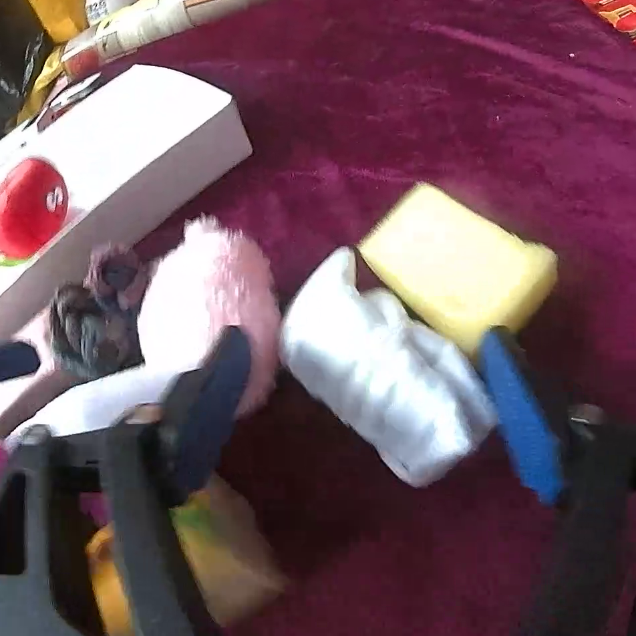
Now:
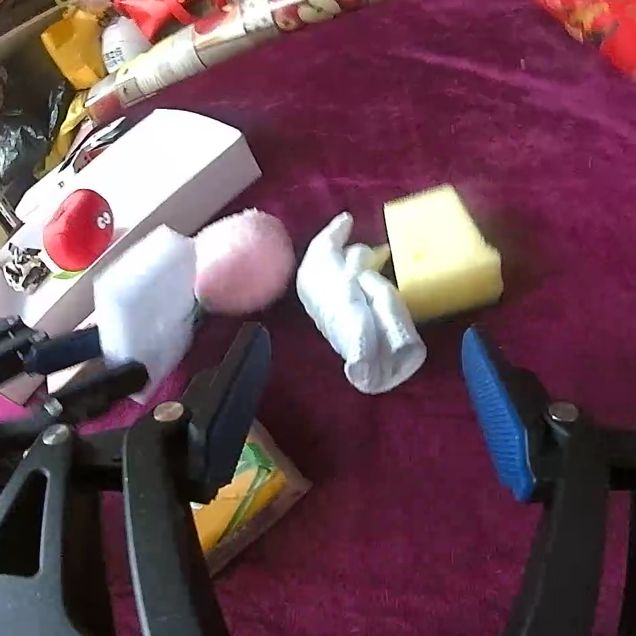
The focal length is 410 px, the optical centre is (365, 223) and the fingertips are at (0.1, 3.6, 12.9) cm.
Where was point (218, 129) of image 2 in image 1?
[204, 92]
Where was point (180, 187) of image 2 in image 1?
[155, 159]
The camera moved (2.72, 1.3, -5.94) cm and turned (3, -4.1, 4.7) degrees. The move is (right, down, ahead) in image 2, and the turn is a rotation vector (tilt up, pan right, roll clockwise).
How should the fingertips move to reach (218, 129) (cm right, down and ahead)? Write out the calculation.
In image 1: (204, 92)
Lens distortion: too large to triangulate
Depth ≈ 33.3 cm
Right of the camera ≈ -12.8 cm
Down from the camera ≈ -8.1 cm
Offset = (right, down, depth) - fingertips = (-12.8, -8.1, 33.3) - (0.1, 3.6, 12.9) = (-12.9, -11.7, 20.4) cm
Would closing now pinch that exact spot? no
